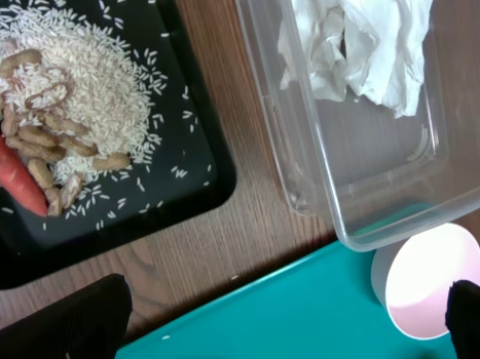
Question: how far ahead of the gripper tips is the black tray at (13, 251) along its axis
1: 3 in
2: 5 in
3: 1 in
Answer: 2

Question: Compute the lateral displacement of the black tray at (13, 251) from the center of the fingertips.
1: 8 in to the left
2: 8 in to the right
Answer: 1

